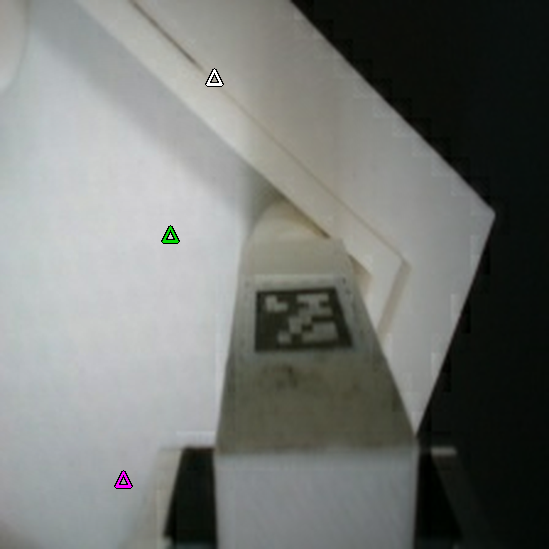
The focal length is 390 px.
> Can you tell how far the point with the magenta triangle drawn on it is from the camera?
160 millimeters
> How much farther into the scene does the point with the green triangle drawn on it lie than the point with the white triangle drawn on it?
33 millimeters
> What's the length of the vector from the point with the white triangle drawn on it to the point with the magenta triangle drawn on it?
104 millimeters
